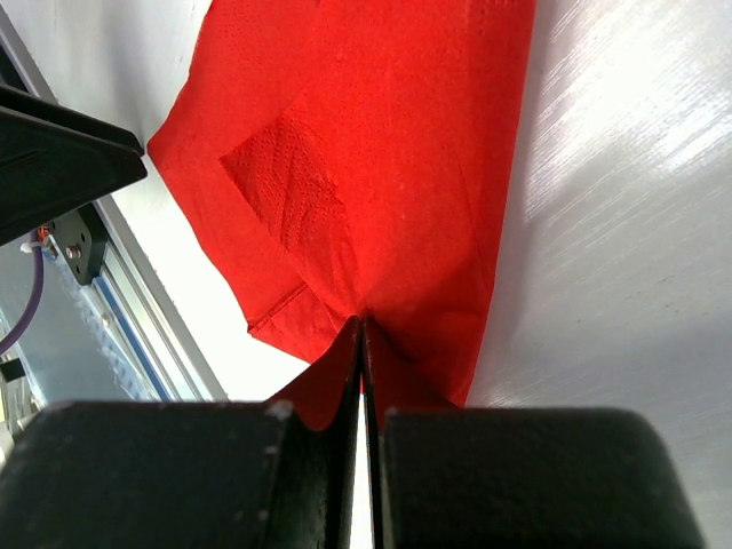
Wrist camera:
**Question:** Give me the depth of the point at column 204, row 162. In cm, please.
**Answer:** 18.3

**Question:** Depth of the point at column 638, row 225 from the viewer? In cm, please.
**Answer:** 9.2

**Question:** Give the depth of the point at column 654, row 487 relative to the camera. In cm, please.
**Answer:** 2.9

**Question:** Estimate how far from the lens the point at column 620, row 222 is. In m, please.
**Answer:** 0.094

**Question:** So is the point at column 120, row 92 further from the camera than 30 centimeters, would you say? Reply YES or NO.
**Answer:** NO

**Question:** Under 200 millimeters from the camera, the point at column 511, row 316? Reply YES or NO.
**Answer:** YES

